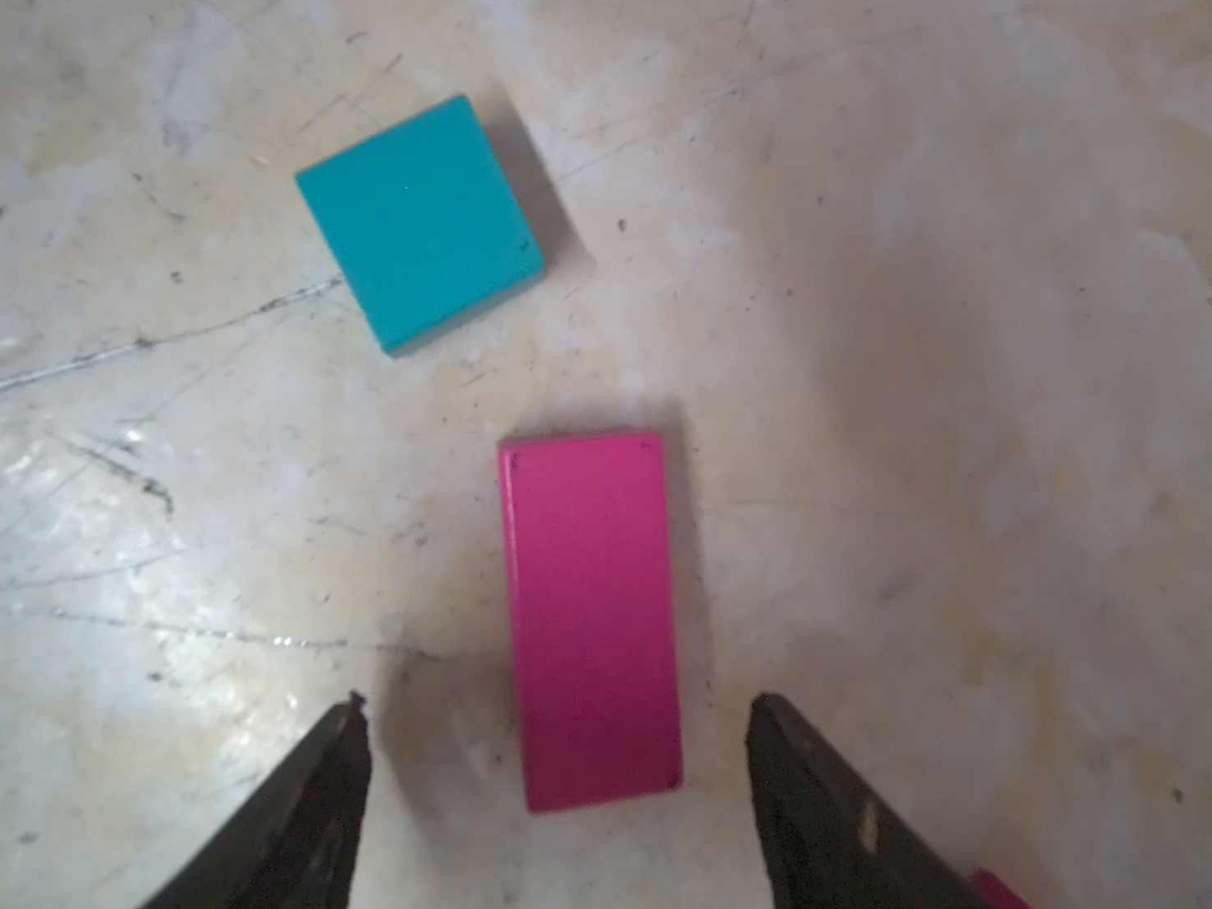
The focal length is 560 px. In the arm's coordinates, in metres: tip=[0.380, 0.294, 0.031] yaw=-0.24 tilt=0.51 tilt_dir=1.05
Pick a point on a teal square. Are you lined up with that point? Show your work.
Teal square: pixel (419, 222)
Where the gripper would land: (551, 748)
Offset right in the image ≈ -0.022 m
Offset up in the image ≈ 0.082 m
Image right, in the arm's axes = (cos(yaw), sin(yaw)) = (cos(-0.24), sin(-0.24)) = (0.971, -0.238)
Image up, in the arm's axes = (-sin(yaw), cos(yaw)) = (0.238, 0.971)
Move = offset right × image right + offset up × image up = -0.022 × (0.971, -0.238) + 0.082 × (0.238, 0.971) = (-0.002, 0.085) m
Goal = tip + move = (0.380, 0.294) + (-0.002, 0.085) = (0.378, 0.379) m
Distance to move = √((-0.002)² + 0.085²) = 0.085 m
Lined up (within 0.02 m)? 0.085 ≥ 0.02, so no
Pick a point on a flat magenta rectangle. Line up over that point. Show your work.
Flat magenta rectangle: pixel (591, 619)
Where the gripper would land: (551, 748)
Offset right in the image ≈ 0.007 m
Offset up in the image ≈ 0.021 m
Image right, in the arm's axes = (cos(yaw), sin(yaw)) = (cos(-0.24), sin(-0.24)) = (0.971, -0.238)
Image up, in the arm's axes = (-sin(yaw), cos(yaw)) = (0.238, 0.971)
Move = offset right × image right + offset up × image up = 0.007 × (0.971, -0.238) + 0.021 × (0.238, 0.971) = (0.012, 0.019) m
Goal = tip + move = (0.380, 0.294) + (0.012, 0.019) = (0.392, 0.313) m
Distance to move = √(0.012² + 0.019²) = 0.022 m
Lined up before the move (within 0.02 m)? 0.022 ≥ 0.02, so no
